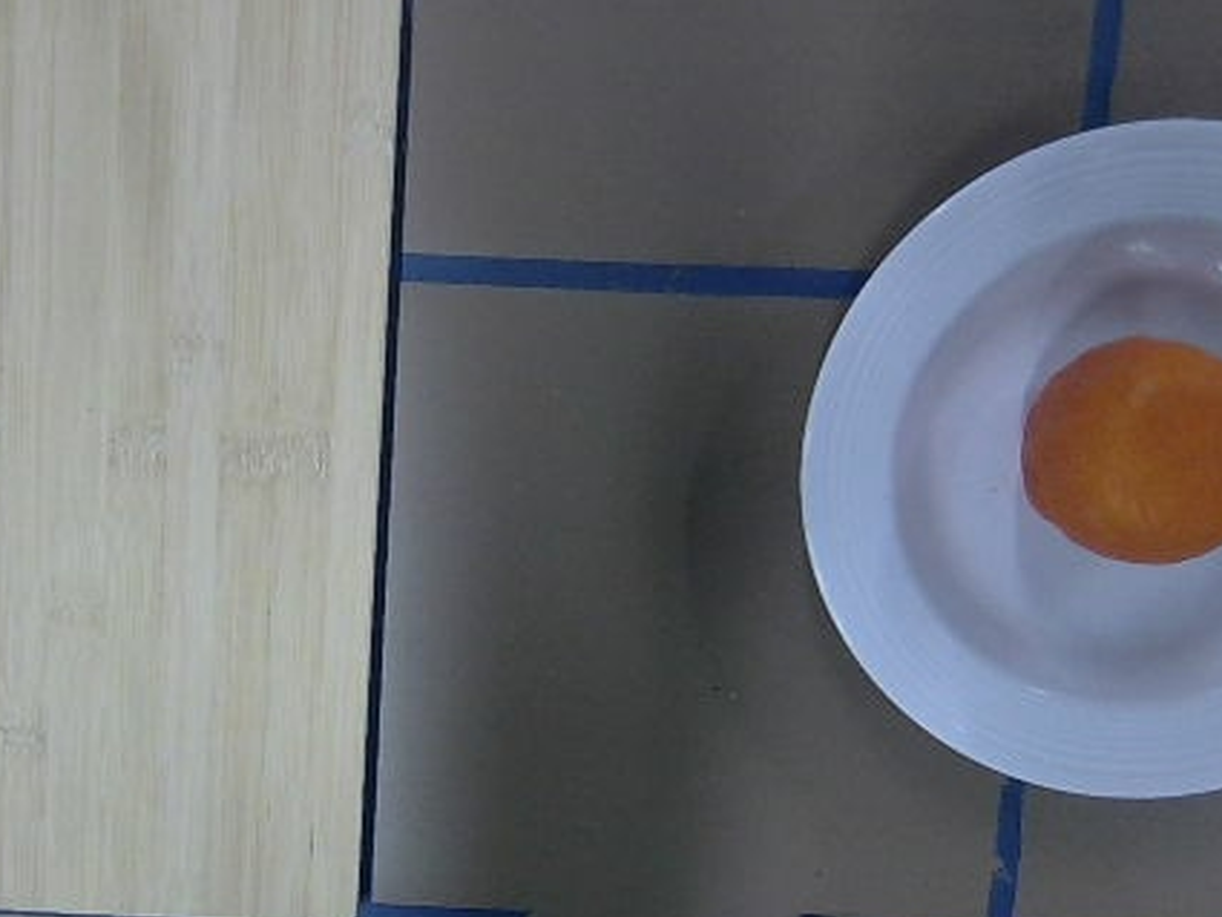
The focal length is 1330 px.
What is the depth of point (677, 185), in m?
0.458
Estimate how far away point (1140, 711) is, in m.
0.467
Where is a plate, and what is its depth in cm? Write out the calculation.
Location: (1065, 668)
Edges: (1072, 139), (1072, 791)
Apparent size = 791 - 139 = 652 px
Real size ≈ 21.8 cm
Depth = focal length × real size / apparent size = 1330 × 21.8 / 652 = 44.5 cm
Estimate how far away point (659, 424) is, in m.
0.471
